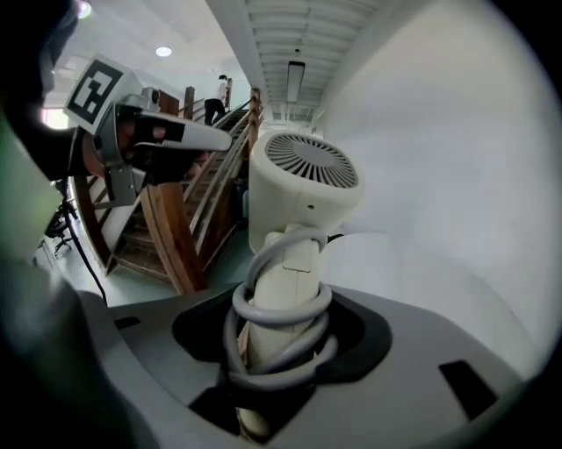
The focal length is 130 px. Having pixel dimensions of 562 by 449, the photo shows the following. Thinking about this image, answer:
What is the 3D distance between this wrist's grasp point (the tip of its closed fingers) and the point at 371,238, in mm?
429

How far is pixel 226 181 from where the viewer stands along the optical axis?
1509mm

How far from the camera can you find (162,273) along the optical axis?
86.9cm

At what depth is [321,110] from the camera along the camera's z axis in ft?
6.923

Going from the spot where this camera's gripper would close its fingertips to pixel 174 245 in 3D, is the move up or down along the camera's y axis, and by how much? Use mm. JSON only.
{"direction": "down", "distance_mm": 62}

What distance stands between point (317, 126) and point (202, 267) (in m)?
3.198

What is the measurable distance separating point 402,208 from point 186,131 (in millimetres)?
915

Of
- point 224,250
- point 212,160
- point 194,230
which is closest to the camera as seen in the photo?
point 194,230

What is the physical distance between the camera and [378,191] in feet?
2.662

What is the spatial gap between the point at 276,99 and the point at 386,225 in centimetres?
327.0

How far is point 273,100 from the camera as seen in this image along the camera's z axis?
2364mm

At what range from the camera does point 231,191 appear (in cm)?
168.1

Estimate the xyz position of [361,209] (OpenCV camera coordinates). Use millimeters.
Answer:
(678, -111, 1038)

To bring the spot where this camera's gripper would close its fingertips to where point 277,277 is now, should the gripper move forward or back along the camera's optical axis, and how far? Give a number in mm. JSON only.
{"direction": "back", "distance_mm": 25}

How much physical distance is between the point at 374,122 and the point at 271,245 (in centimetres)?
126.4

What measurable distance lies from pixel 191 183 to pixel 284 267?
3.052 ft

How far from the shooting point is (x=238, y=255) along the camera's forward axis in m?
1.545

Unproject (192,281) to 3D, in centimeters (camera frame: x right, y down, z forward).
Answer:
(-55.3, 37.1, 69.2)

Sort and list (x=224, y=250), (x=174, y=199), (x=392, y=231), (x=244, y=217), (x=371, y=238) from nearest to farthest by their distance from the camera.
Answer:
(x=371, y=238)
(x=174, y=199)
(x=392, y=231)
(x=224, y=250)
(x=244, y=217)

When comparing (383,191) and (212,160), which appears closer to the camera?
(383,191)

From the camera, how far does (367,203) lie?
94.9 cm

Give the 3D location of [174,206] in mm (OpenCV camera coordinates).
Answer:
(-514, -75, 531)

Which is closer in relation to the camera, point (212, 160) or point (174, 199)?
point (174, 199)

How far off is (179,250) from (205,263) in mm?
615

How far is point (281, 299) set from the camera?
7.5 cm

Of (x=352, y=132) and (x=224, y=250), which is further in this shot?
(x=224, y=250)

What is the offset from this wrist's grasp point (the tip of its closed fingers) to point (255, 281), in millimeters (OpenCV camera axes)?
(-12, -10, -16)
